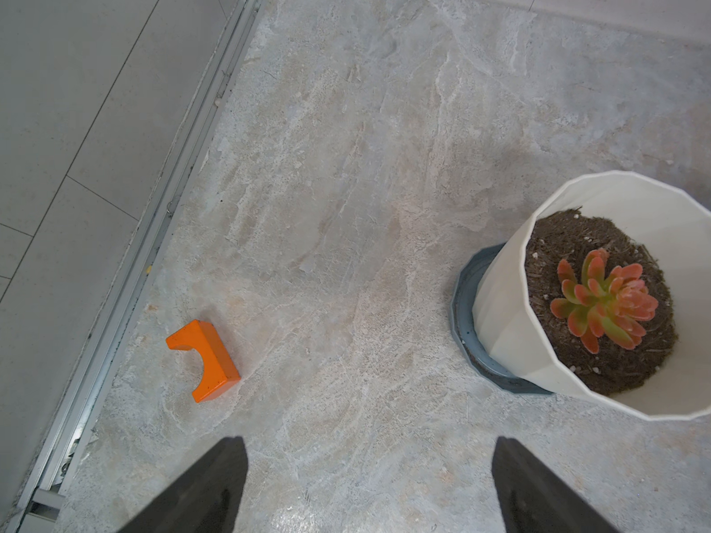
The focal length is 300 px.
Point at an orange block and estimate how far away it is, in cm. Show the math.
Location: (196, 337)
Edge pixels: (185, 326), (220, 394)
Apparent span = √((220 − 185)² + (394 − 326)²) = 76 px
True span ≈ 6.4 cm
Distance from the camera = focal length × true span / apparent span = 300 × 6.4 / 76 = 25.3 cm
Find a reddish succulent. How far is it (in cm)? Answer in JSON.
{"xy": [602, 305], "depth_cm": 19.3}
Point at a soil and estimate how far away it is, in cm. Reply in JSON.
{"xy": [567, 235], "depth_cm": 22.6}
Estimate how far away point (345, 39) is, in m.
0.375
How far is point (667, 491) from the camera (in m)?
0.262
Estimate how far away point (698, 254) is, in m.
0.192
